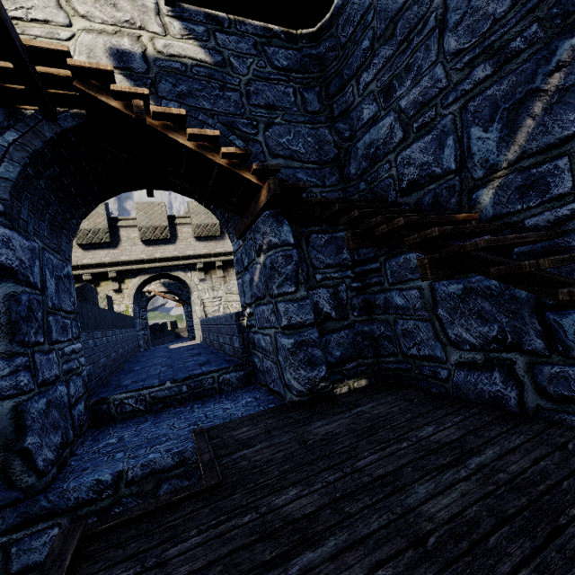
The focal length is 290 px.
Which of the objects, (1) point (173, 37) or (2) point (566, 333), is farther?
(1) point (173, 37)

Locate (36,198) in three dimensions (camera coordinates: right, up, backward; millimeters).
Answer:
(-3074, 1094, -3520)

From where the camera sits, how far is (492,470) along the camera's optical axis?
210 centimetres

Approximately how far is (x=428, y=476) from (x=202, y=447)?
7.53 feet

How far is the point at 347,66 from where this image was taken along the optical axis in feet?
14.5

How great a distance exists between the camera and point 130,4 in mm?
3842

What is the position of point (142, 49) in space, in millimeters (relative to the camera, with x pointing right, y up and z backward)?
(-1933, 3166, -3830)

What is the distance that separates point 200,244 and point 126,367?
26.4 feet

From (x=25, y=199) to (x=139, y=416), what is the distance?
3.64 meters

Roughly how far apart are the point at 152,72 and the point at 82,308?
4.05 meters

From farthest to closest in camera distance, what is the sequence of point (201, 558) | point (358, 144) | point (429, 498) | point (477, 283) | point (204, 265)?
1. point (204, 265)
2. point (358, 144)
3. point (477, 283)
4. point (429, 498)
5. point (201, 558)

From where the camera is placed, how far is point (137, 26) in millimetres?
3840

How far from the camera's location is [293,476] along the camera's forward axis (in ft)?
8.02

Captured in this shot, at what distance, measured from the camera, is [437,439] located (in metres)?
2.62

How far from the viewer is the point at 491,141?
9.00ft

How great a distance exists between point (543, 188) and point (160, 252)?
1460cm

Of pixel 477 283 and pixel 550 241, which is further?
pixel 477 283

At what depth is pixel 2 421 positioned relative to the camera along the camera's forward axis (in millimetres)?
2658

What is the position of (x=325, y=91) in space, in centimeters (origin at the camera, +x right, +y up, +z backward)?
(64, 327, -479)

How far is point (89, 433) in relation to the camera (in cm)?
450

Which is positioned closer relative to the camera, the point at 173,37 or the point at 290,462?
the point at 290,462

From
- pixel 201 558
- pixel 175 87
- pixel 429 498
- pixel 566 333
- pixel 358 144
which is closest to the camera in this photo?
pixel 201 558

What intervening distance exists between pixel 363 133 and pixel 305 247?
1.89 m
